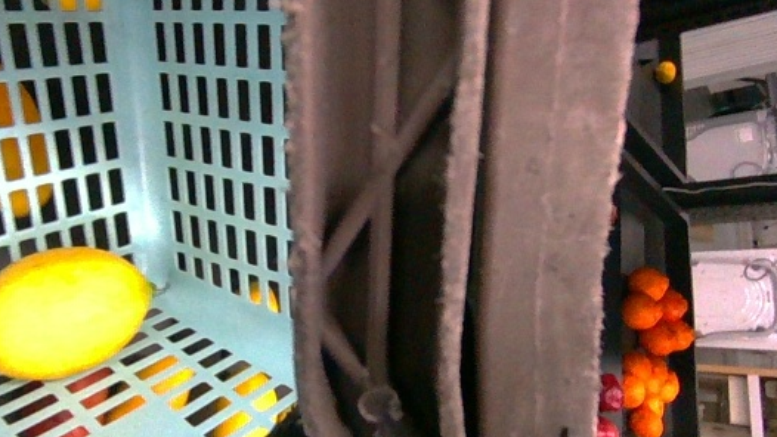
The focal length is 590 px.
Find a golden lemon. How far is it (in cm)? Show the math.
Position in the image: (56, 312)
Edges: (11, 266), (106, 361)
Apparent size = sqrt((106 - 11)**2 + (361 - 266)**2) = 134 px
Actual size ~ 6.7 cm
Depth = focal length * actual size / apparent size = 590 * 6.7 / 134 = 29.5 cm
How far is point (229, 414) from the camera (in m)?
0.278
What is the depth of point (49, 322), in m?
0.283
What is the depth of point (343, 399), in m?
0.079
